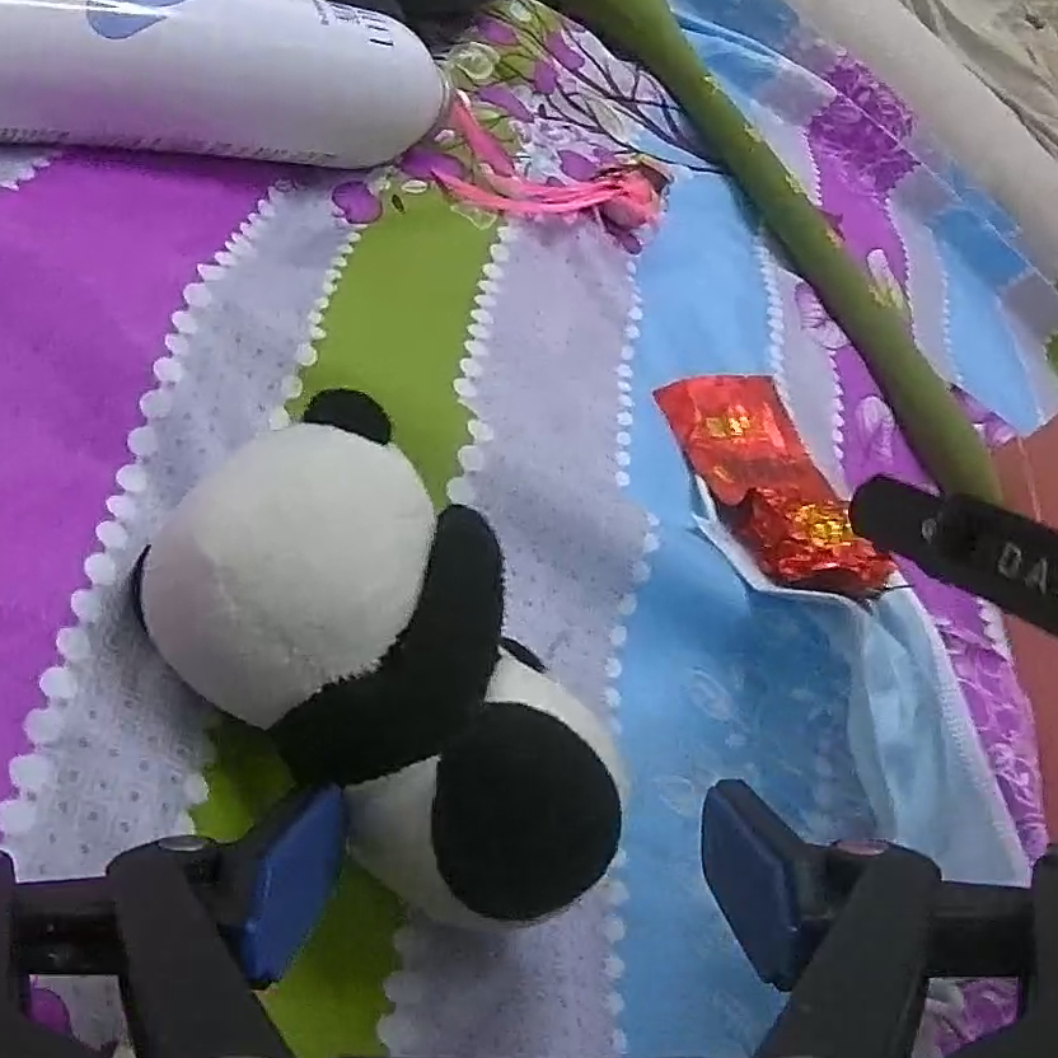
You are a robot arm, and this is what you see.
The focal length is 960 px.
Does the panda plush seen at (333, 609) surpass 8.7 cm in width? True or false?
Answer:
false
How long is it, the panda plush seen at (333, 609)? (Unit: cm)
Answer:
around 9.5 cm
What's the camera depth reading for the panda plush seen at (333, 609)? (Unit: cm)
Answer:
around 14.8 cm
